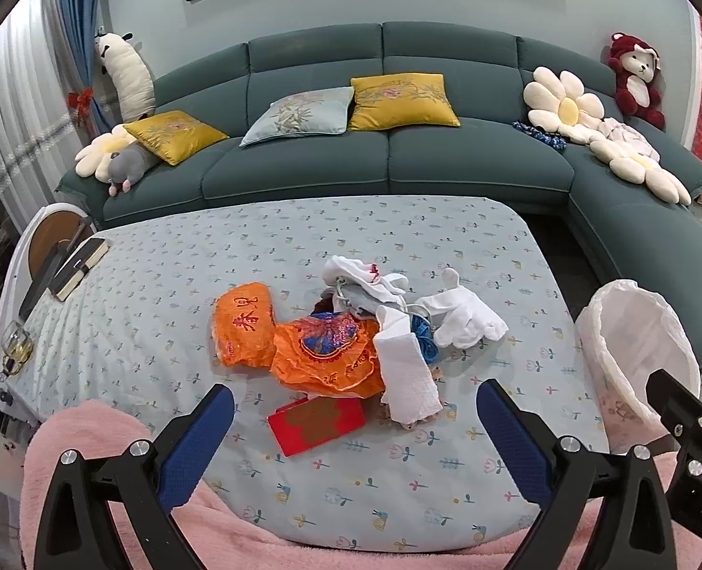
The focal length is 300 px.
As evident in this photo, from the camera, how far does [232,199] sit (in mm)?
1014

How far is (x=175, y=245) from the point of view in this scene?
564 mm

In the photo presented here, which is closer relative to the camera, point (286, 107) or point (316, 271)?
point (316, 271)

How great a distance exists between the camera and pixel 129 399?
0.31 metres

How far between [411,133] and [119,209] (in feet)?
4.35

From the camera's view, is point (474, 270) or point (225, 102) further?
point (225, 102)

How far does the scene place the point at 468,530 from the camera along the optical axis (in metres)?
0.19

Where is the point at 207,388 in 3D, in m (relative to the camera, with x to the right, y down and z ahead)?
(-0.180, 0.128, 0.326)

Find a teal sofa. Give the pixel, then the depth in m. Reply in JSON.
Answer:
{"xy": [381, 161], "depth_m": 0.922}

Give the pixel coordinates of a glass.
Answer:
(16,345)

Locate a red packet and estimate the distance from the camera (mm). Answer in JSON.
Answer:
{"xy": [318, 425], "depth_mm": 264}

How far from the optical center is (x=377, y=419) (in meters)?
0.29

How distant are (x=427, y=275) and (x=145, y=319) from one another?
46.8 cm

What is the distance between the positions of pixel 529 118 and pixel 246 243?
1.38 metres

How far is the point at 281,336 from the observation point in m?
0.31

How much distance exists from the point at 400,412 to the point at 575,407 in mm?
216

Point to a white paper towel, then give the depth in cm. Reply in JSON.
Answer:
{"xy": [408, 374], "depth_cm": 23.6}

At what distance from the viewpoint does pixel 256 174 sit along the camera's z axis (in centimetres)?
96.8

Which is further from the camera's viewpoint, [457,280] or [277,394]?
[457,280]

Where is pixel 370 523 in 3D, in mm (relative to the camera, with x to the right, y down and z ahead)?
(18, 219, 209)

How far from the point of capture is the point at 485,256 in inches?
17.36

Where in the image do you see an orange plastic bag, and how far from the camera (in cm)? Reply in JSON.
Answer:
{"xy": [284, 340], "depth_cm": 30.5}
